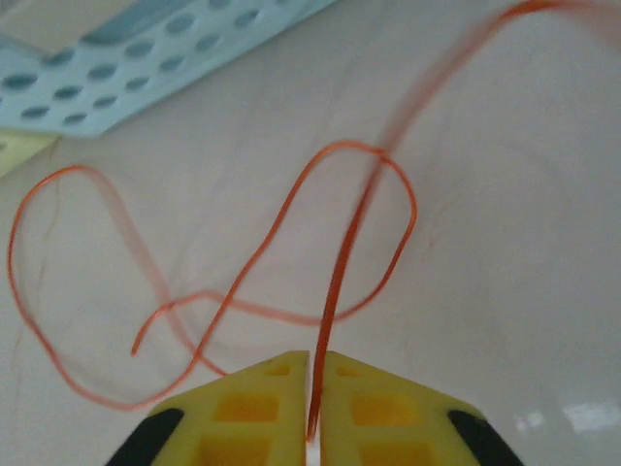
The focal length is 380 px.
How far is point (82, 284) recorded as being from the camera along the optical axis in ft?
0.580

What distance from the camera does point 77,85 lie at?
11.4cm

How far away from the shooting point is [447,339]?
132 mm

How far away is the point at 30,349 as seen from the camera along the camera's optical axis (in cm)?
19.1

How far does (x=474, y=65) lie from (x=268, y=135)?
0.242 ft

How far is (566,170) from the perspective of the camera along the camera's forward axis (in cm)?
11.7

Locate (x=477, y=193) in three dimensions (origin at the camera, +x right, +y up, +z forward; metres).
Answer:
(0.056, 0.013, 0.125)

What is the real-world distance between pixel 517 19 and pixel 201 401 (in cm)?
13.6

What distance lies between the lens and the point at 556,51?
0.114m

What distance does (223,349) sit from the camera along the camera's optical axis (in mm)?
159

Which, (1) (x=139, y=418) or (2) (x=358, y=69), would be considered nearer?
(2) (x=358, y=69)

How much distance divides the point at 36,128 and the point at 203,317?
0.305ft

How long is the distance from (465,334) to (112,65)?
0.140 m

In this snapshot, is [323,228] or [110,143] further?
[110,143]

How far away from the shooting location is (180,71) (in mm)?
131

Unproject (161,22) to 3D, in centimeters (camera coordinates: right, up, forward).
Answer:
(-3.8, 5.4, 9.8)
